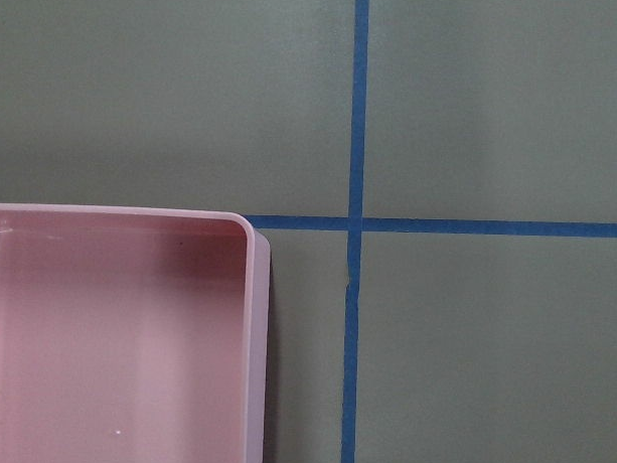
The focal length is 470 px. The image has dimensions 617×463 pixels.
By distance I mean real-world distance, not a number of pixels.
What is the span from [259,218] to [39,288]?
0.182 metres

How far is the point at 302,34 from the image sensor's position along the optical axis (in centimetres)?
35.7

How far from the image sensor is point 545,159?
34.0cm

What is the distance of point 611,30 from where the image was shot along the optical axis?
339 mm

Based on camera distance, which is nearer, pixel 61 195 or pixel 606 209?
pixel 606 209

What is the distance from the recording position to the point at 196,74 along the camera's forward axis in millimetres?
363

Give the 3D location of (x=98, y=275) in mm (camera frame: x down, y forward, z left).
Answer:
(34, 363, 163)

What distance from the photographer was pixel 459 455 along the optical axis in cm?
33.8

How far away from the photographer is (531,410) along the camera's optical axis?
335 mm

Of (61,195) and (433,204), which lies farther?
(61,195)

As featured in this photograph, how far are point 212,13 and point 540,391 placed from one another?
0.376 metres

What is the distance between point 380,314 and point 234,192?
14.5cm

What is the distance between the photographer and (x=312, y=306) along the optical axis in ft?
1.150

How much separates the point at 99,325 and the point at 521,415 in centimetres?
32.4

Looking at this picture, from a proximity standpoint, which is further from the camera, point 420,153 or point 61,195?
point 61,195

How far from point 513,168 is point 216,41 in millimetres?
245

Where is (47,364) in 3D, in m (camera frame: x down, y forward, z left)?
(0.104, 0.364, 0.203)

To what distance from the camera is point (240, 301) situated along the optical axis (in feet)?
1.160

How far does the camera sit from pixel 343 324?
34.8cm

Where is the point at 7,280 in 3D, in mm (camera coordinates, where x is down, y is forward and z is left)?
(39, 370, 238)

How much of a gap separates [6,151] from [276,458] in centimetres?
32.1
